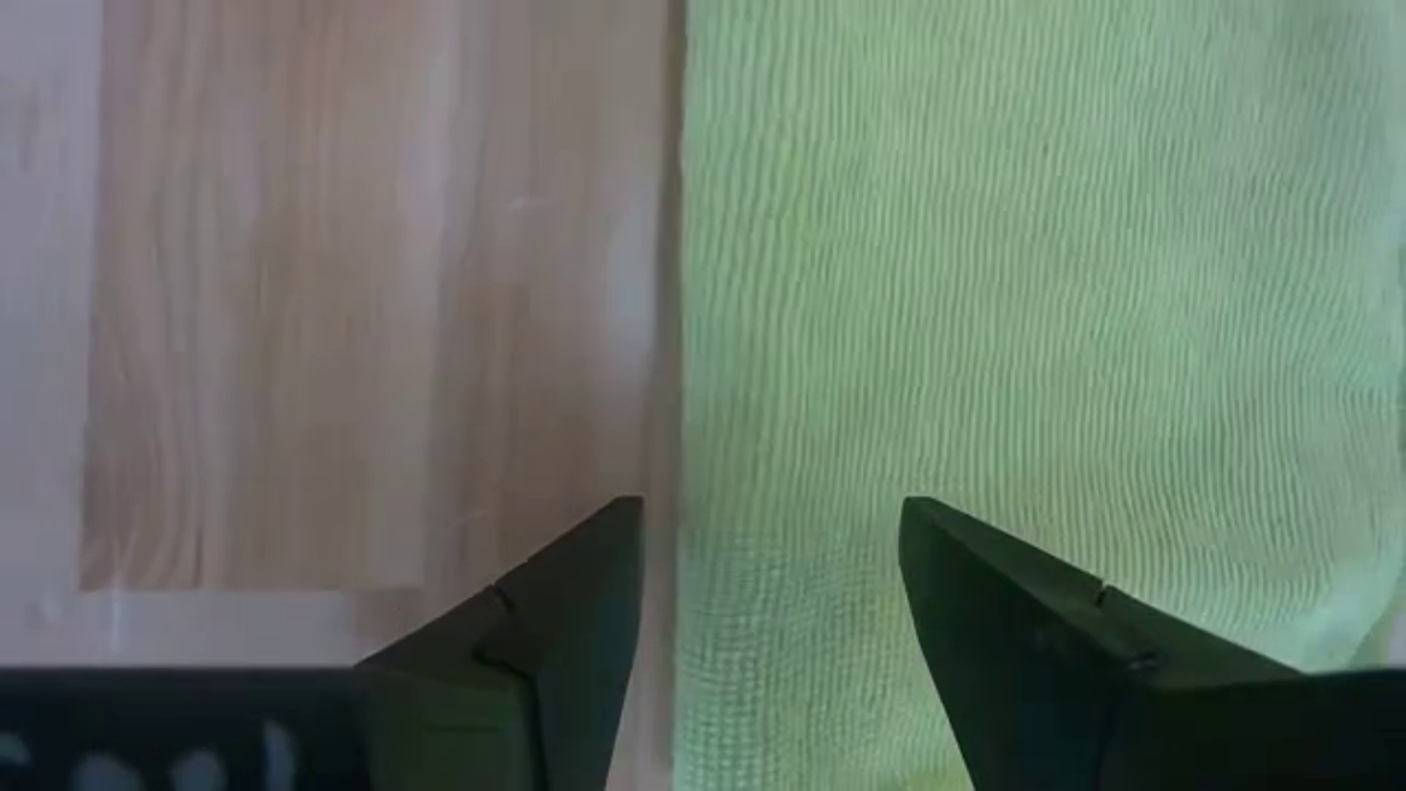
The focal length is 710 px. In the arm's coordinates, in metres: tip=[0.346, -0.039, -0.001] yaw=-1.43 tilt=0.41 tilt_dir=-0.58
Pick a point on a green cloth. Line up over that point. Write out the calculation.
Green cloth: pixel (1042, 201)
Where the gripper would land: (744, 503)
Offset right in the image: about 0.060 m
Offset up in the image: about 0.055 m
Image right, in the arm's axes = (cos(yaw), sin(yaw)) = (cos(-1.43), sin(-1.43)) = (0.140, -0.990)
Image up, in the arm's axes = (-sin(yaw), cos(yaw)) = (0.990, 0.140)
Move = offset right * image right + offset up * image up = 0.060 * (0.140, -0.990) + 0.055 * (0.990, 0.140) = (0.063, -0.052) m
New position = tip + move = (0.346, -0.039) + (0.063, -0.052) = (0.409, -0.091) m
Length of the move = sqrt(0.063^2 + (-0.052)^2) = 0.082 m
Lined up before the move (within 0.02 m)? 0.082 >= 0.02, so no
